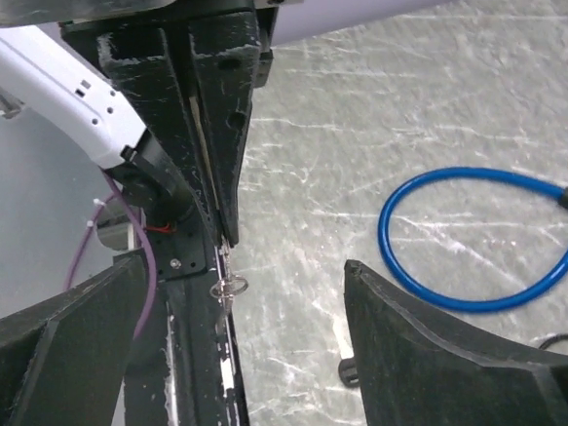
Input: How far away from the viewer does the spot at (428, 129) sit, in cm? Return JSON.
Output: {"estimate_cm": 56.7}
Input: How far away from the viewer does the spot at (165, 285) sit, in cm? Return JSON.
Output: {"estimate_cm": 48.9}
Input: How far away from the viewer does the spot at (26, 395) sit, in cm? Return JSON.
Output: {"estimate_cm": 7.3}
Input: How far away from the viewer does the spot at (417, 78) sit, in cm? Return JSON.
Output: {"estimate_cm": 61.0}
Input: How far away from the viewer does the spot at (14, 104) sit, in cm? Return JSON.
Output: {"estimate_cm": 65.3}
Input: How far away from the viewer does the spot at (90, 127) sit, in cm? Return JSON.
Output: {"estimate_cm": 37.4}
